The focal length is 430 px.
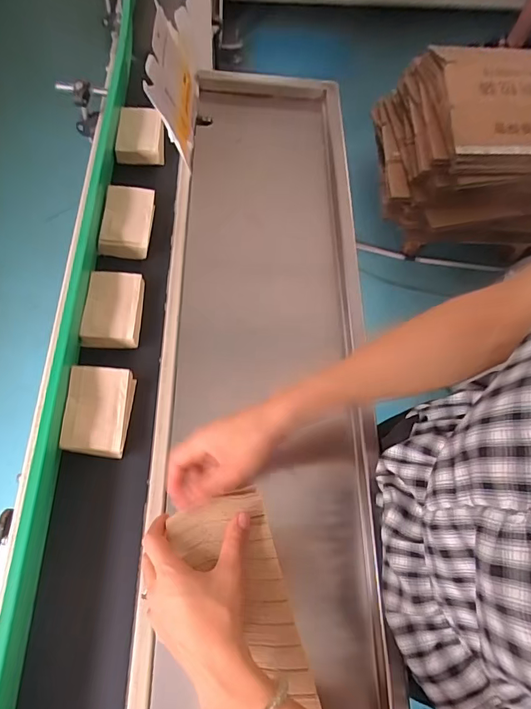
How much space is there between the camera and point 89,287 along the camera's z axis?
0.570 meters

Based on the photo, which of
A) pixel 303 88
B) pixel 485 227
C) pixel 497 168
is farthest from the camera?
pixel 485 227

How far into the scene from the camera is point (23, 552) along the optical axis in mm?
431

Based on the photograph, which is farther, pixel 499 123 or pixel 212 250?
pixel 499 123

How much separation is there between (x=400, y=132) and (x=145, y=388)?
1.669 m

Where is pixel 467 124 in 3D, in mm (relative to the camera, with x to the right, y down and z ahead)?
(644, -739, 1576)

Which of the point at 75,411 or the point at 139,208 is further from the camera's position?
the point at 139,208

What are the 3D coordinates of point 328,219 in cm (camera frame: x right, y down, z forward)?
(15.0, -33.2, 115.1)

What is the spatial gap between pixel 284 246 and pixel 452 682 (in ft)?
3.171

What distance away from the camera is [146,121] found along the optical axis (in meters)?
0.725

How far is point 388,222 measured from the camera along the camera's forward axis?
5.675ft

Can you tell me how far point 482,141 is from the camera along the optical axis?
1.566 m

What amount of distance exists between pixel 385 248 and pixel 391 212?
0.640 feet

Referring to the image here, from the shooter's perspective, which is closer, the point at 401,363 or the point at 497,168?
the point at 401,363

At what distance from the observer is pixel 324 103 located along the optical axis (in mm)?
887

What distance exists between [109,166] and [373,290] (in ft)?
4.391

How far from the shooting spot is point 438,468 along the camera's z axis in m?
0.328

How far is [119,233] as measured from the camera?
60.8cm

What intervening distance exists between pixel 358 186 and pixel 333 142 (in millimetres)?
907

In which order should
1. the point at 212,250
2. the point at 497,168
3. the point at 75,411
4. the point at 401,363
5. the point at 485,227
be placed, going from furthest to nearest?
the point at 485,227 > the point at 497,168 > the point at 212,250 > the point at 75,411 > the point at 401,363

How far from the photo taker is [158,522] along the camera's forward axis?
39.7cm

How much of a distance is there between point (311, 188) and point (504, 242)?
112.0 centimetres

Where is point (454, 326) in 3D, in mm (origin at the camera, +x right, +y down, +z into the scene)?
(161, -21, 400)
